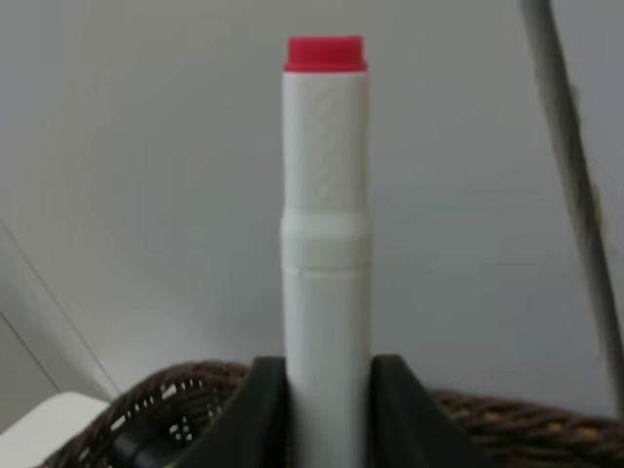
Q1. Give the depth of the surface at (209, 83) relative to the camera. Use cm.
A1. The surface at (209, 83) sits about 35.0 centimeters away.

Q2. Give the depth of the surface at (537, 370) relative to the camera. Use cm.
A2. The surface at (537, 370) sits about 37.1 centimeters away.

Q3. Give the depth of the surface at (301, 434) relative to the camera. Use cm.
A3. The surface at (301, 434) sits about 11.0 centimeters away.

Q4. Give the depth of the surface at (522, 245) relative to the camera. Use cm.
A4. The surface at (522, 245) sits about 32.5 centimeters away.

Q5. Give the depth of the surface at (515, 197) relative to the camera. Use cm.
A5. The surface at (515, 197) sits about 31.1 centimeters away.

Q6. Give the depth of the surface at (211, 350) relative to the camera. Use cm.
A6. The surface at (211, 350) sits about 50.8 centimeters away.

